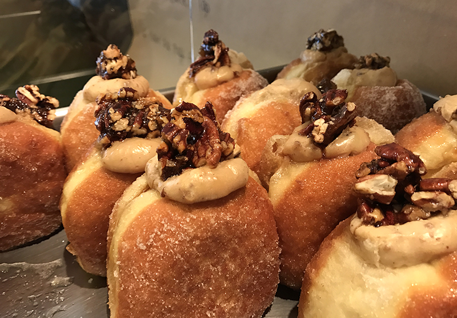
Is the golden brown pastry at (316,175) at less than 52 centimeters from the camera?
(A) Yes
(B) No
A
is point (131,233) closer than 50 centimeters to the camera
(A) Yes
(B) No
A
Could you tell me how far apart point (42,120) and the golden brown pastry at (316,175) really are?
(A) 13 centimeters
(B) 20 centimeters
B
Guess how far point (400,227) is from the lens.
(A) 46 centimeters
(B) 99 centimeters
(C) 21 centimeters
C
How far is point (152,265) from me, looking through this camera?
(A) 23 centimeters
(B) 12 centimeters
A
